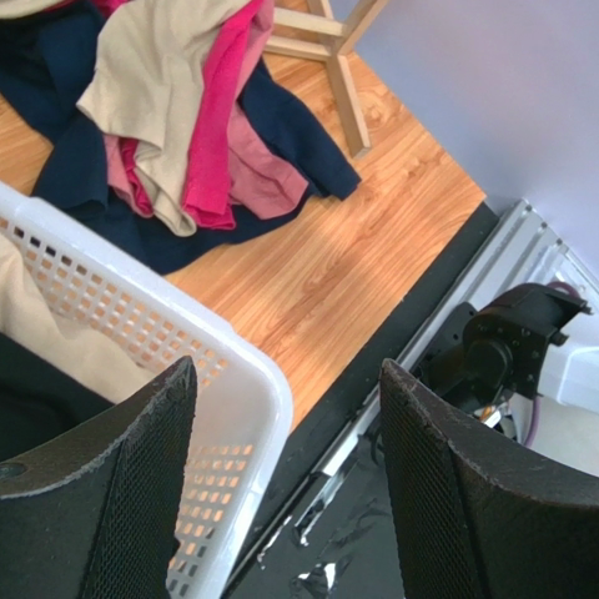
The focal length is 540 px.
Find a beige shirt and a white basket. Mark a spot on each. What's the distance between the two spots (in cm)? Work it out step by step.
Beige shirt: pixel (140, 100), depth ~ 40.4 cm
White basket: pixel (102, 290), depth ~ 33.3 cm
Offset in the image plane ~ 14.5 cm
Depth offset = 40.4 - 33.3 = 7.1 cm
Straight-line distance = sqrt(offset in the image plane**2 + depth offset**2) = sqrt(14.5**2 + 7.1**2) = 16.1 cm
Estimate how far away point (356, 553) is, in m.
0.429
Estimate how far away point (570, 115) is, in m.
0.603
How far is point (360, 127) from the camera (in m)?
0.583
